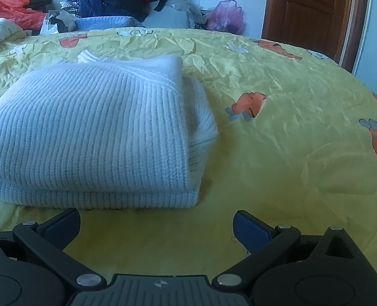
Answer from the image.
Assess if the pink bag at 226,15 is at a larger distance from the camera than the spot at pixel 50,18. Yep.
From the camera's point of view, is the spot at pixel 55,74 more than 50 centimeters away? Nope.
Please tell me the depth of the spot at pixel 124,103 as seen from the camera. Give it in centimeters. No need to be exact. 19 centimeters.
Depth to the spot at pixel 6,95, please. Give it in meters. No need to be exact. 0.19 meters.
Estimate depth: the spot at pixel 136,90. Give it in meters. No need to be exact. 0.21 meters.
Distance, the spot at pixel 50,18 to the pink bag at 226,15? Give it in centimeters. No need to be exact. 152 centimeters.
